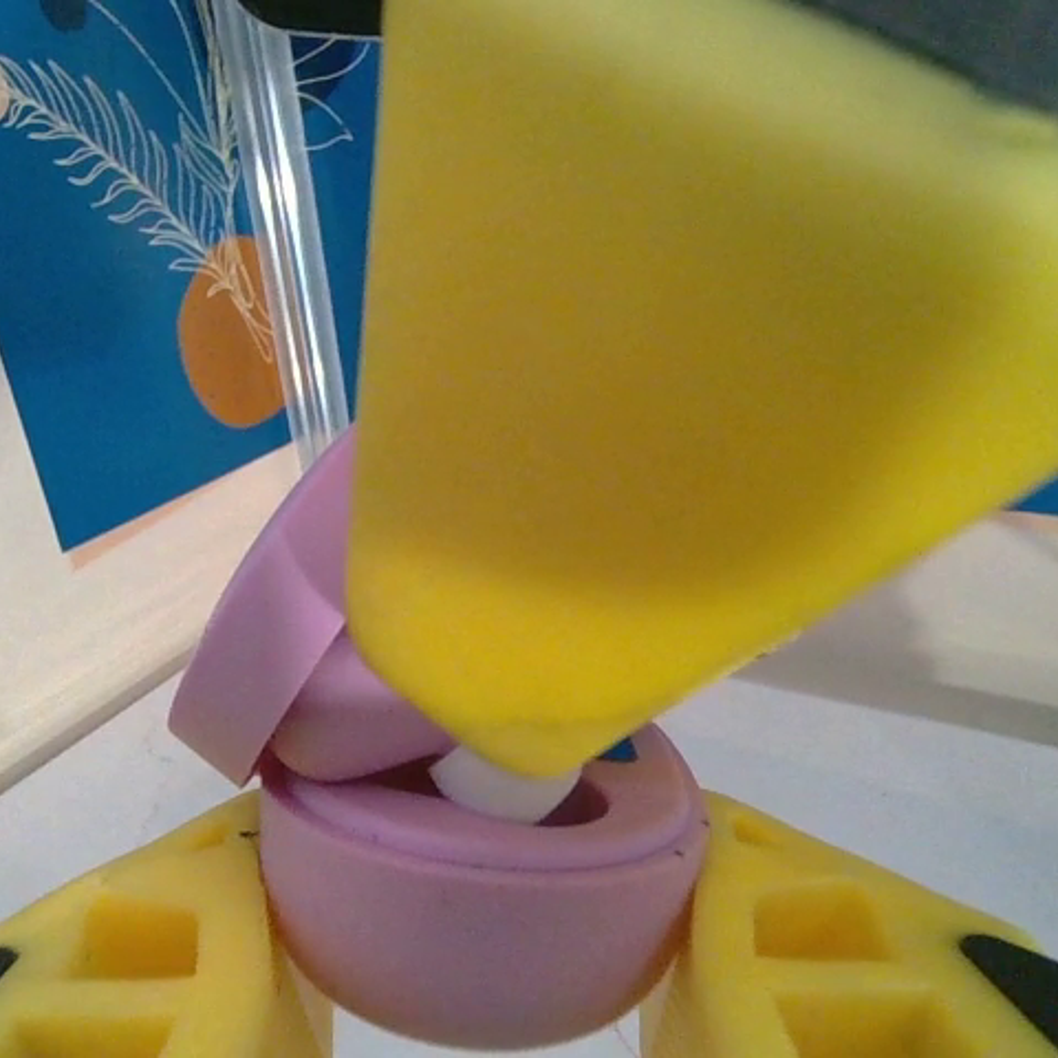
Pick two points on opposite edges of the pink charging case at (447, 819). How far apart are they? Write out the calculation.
True span ≈ 4.5 cm
Edges: (223, 599), (634, 1002)
Span in the image = √((634 - 223)² + (1002 - 599)²) = 576 px
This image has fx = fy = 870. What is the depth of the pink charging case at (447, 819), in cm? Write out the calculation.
Distance = focal length × true span / span in the image = 870 × 4.5 / 576 = 6.8 cm
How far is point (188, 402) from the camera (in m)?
0.713
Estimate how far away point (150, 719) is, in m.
0.650
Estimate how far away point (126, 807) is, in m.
0.562
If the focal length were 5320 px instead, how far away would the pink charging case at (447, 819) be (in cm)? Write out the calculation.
Distance = focal length × true span / span in the image = 5320 × 4.5 / 576 = 41.6 cm
